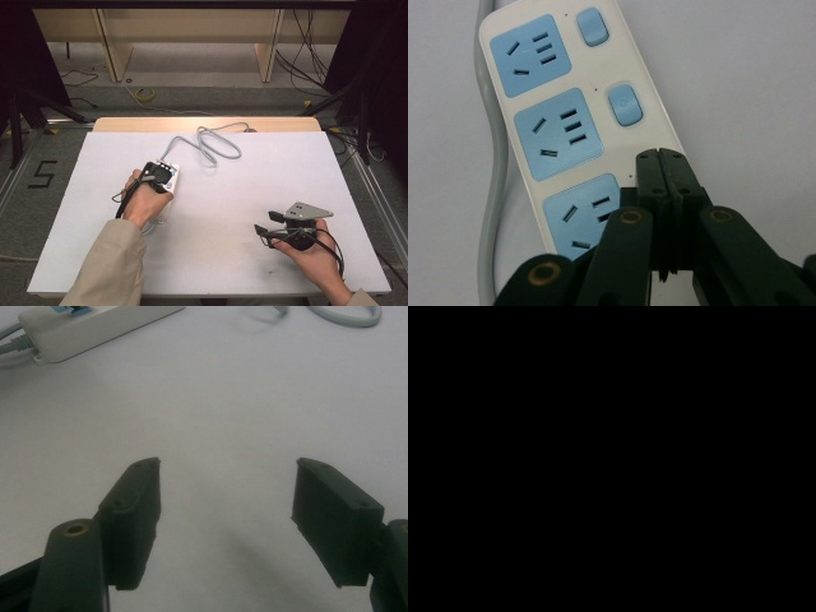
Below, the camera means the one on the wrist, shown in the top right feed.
[request] Which is further into the scene, the point at (437, 41) or the point at (503, 52)?
[reply] the point at (437, 41)
[request] Roughly how far is the strip @ (558, 108) from the point at (605, 154) in the actual scene?
[reply] 3.1 cm
[request] From where the camera stands, is the point at (673, 203) or the point at (537, 185) closer?
[reply] the point at (673, 203)
[request] At what distance from the camera does the point at (437, 73) appear?
[reply] 18.3 cm
[request] Can you tell how far the point at (626, 127) is from the camera?
[reply] 12.2 cm
